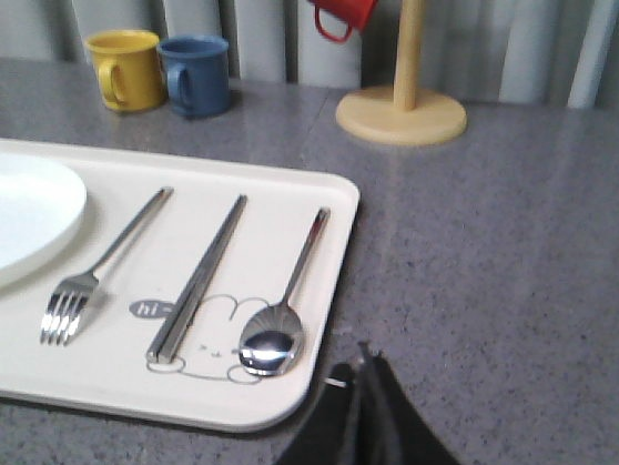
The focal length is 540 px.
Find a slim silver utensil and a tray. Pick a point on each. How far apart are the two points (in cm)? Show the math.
Slim silver utensil: pixel (72, 293), depth ≈ 33.9 cm
Tray: pixel (102, 374), depth ≈ 30.7 cm
Offset in the image plane ≈ 5.4 cm
Depth offset = 33.9 - 30.7 = 3.2 cm
Total distance = sqrt(offset in the image plane^2 + depth offset^2) = sqrt(5.4^2 + 3.2^2) = 6.3 cm
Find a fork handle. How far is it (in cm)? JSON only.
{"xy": [166, 191], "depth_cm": 47.0}
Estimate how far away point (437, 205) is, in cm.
47.6
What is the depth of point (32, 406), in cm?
29.0
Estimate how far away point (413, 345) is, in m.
0.336
